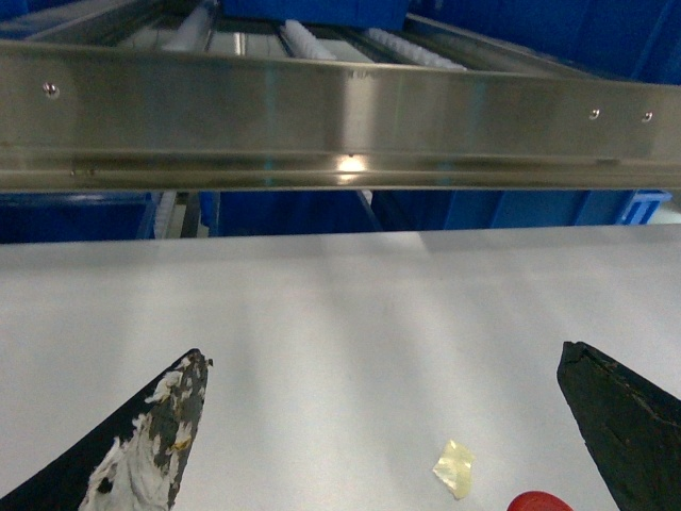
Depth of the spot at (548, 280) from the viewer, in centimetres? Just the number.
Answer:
43.7
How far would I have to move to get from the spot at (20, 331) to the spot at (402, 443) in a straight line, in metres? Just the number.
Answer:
0.295
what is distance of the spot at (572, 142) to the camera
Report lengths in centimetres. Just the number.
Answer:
37.9
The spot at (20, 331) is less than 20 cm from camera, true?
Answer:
no
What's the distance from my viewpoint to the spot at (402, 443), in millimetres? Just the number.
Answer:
292
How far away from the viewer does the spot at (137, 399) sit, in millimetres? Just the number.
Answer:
79
